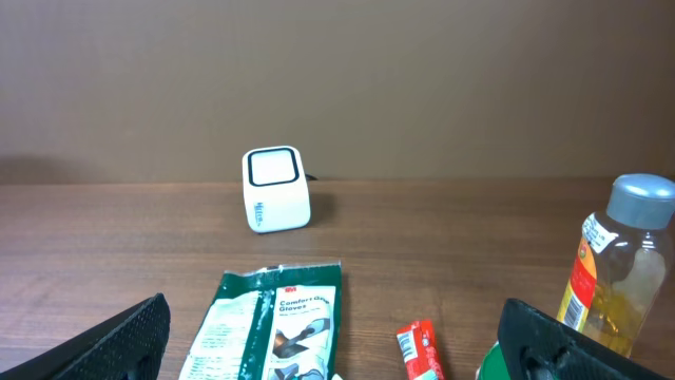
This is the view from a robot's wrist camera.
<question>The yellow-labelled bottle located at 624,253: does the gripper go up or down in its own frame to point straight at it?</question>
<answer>Shift down.</answer>
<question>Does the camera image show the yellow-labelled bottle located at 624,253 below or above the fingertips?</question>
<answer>In the camera image, the yellow-labelled bottle located at 624,253 is above the fingertips.</answer>
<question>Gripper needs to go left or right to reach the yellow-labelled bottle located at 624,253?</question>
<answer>Confirmed: right.</answer>
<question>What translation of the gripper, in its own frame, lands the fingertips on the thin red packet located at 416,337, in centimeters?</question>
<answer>It's 6.8 cm right, 16.1 cm down and 13.8 cm forward.</answer>
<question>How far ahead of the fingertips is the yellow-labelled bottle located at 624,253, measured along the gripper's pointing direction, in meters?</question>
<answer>It's 0.108 m.</answer>
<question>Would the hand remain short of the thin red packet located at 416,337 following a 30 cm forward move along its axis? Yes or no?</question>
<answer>no</answer>
